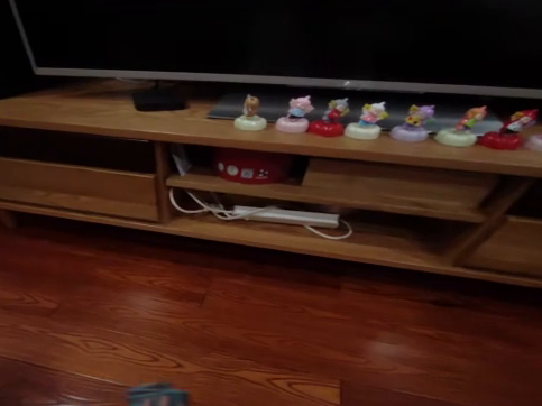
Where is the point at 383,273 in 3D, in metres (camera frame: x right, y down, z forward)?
(0.279, 0.241, 0.941)

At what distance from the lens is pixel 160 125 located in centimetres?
63.7

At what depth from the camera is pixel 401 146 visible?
0.629 m

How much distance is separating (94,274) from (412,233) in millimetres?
736

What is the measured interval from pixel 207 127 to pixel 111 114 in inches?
7.52

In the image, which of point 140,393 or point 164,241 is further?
point 164,241

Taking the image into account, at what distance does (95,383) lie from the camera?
530 mm

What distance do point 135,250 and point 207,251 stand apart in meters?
0.193

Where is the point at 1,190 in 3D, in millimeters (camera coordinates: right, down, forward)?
(-610, -46, 716)

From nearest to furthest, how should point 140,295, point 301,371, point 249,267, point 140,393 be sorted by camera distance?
point 140,393 < point 301,371 < point 140,295 < point 249,267

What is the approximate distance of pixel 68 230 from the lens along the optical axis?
90.4 cm

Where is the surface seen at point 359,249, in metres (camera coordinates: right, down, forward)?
(0.175, 0.127, 0.753)

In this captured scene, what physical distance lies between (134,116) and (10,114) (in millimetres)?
236

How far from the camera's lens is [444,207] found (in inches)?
27.74

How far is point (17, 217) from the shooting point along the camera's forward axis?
36.35 inches

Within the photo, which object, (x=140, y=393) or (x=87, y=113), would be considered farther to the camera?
(x=87, y=113)

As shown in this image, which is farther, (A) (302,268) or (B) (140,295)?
(A) (302,268)

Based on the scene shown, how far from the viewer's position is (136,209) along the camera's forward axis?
70.3 centimetres

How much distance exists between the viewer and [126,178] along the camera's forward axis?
66.9 centimetres

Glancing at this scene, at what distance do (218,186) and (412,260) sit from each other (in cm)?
43.3

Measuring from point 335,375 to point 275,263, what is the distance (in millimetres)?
367

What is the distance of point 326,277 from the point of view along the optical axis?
0.904 meters

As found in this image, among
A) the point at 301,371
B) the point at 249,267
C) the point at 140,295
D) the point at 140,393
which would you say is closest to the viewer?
the point at 140,393
